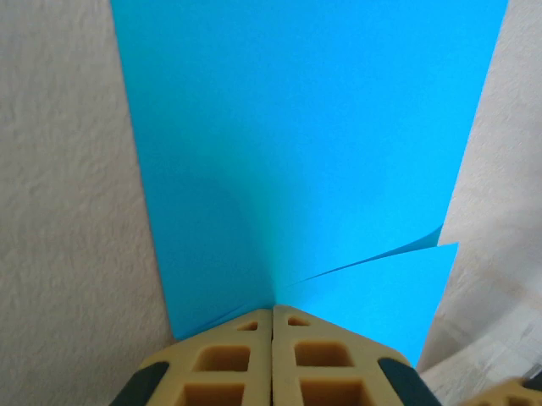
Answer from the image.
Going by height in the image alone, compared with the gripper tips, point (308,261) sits higher.
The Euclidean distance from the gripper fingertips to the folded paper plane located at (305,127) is 2 inches.
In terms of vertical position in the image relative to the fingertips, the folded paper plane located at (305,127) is further up.
